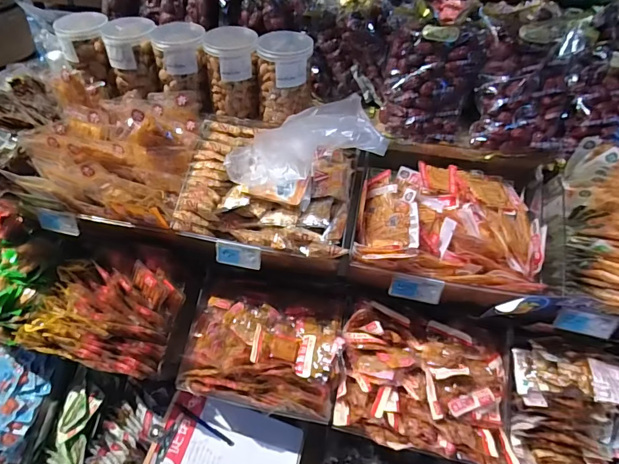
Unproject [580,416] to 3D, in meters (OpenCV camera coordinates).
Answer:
(0.440, 0.301, 0.716)

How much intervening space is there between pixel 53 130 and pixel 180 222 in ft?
0.990

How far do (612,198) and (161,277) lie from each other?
2.494ft

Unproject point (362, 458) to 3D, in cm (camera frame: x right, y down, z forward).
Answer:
(11.1, 48.3, 89.5)

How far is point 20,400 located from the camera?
0.883 metres

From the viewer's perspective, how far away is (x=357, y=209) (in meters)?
0.743

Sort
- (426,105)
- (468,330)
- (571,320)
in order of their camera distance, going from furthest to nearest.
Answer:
1. (468,330)
2. (426,105)
3. (571,320)

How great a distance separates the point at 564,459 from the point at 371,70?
0.746m

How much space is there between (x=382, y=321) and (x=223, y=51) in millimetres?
589

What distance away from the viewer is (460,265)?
0.701m

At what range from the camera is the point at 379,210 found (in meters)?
0.745

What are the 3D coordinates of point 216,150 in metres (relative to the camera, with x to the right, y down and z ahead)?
(-0.173, -0.151, 0.756)

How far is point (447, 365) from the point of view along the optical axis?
74.9cm

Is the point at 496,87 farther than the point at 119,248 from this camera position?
No

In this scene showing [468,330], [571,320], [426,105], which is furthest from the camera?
[468,330]

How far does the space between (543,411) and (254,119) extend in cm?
73.4

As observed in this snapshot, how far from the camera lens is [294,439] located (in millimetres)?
882

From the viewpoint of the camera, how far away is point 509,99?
0.717m

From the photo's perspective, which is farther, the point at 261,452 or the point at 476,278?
the point at 261,452

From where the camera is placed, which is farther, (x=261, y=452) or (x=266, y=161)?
(x=261, y=452)

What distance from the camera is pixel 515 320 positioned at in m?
0.811

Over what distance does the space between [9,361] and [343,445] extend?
2.611 feet

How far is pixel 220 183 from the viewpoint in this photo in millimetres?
717
